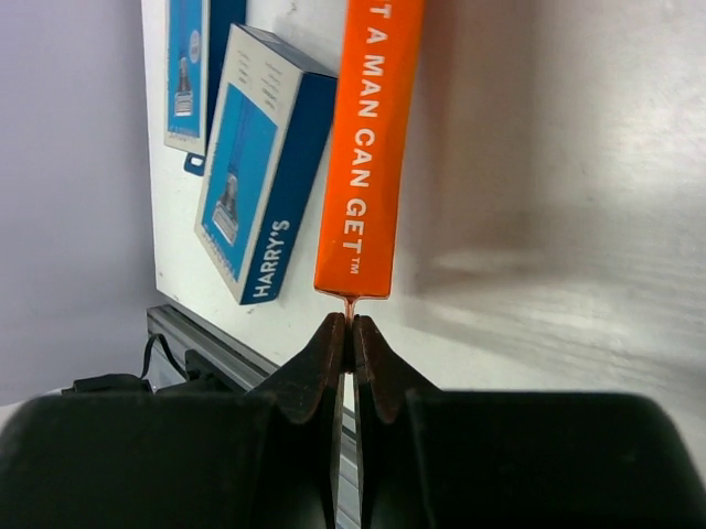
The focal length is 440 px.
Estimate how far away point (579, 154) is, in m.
0.173
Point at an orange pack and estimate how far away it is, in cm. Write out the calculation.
Pixel: (383, 28)
Edges: (332, 142), (403, 150)
Span in the image = √((403 - 332)² + (150 - 142)²) = 71 px
Actual span ≈ 2.3 cm
Distance from the camera = focal length · actual span / span in the image = 440 · 2.3 / 71 = 14.3 cm
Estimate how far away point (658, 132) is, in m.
0.151
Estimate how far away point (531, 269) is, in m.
0.193
